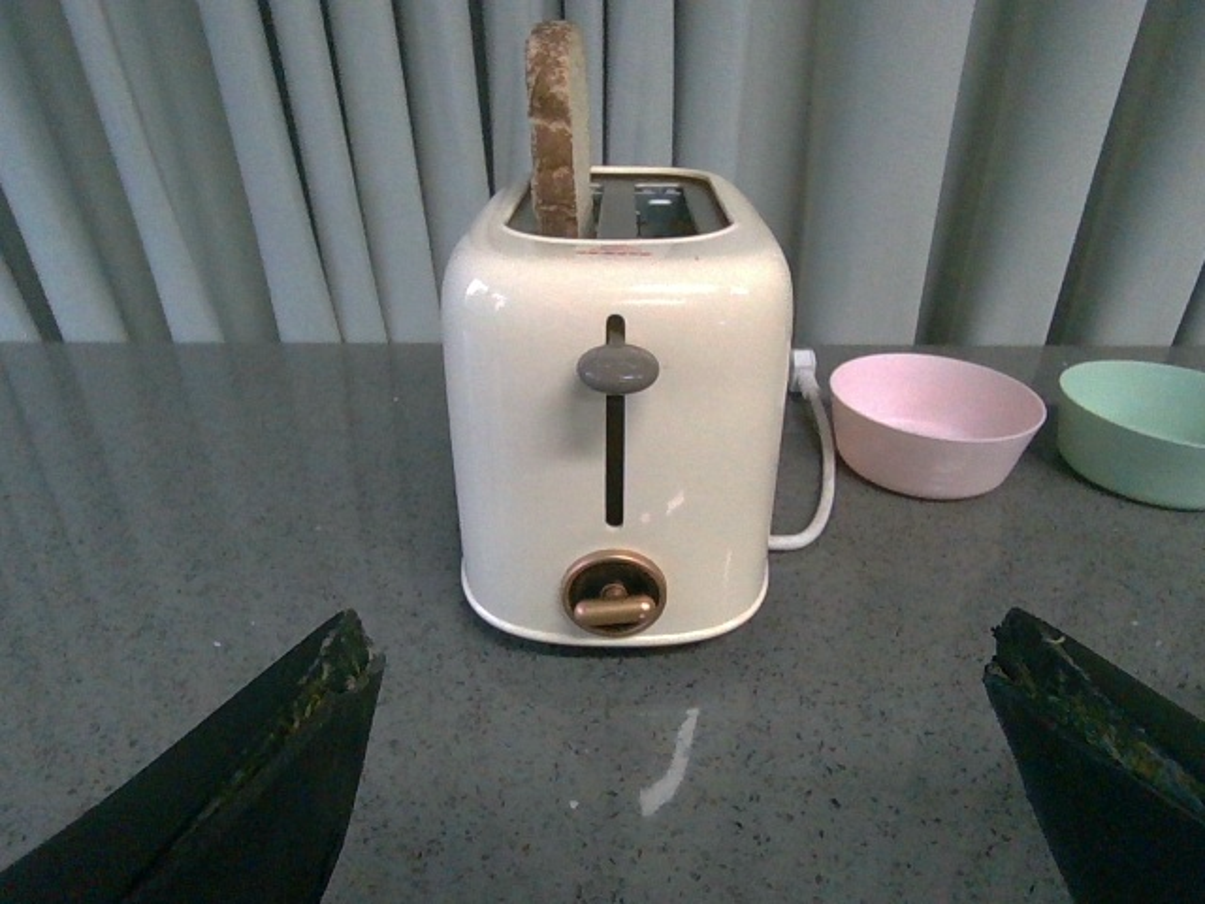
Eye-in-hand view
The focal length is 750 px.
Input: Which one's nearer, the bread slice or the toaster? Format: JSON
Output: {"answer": "toaster"}
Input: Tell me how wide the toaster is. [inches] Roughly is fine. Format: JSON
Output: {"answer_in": 5}
